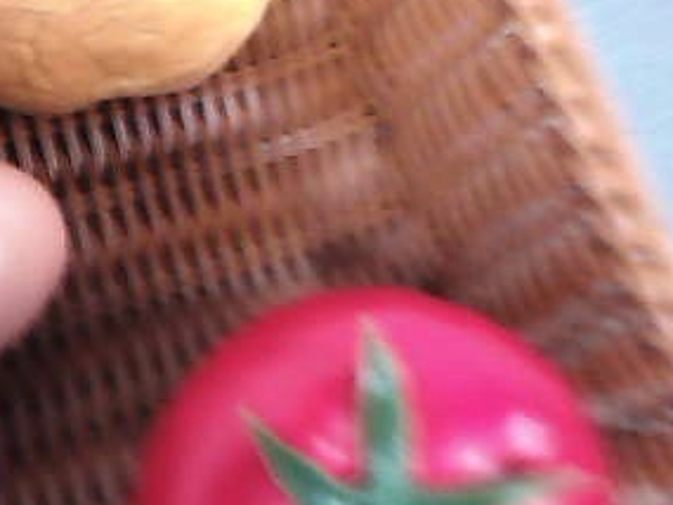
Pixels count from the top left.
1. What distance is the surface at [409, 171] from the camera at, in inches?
about 9.9 in
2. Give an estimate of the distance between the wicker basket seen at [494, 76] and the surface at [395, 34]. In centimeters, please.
about 3.5 cm
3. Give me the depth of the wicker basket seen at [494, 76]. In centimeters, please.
about 22.0 cm
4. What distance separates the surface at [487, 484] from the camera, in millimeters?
about 167 mm
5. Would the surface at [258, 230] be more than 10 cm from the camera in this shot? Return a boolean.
true
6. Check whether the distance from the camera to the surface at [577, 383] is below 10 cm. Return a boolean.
false
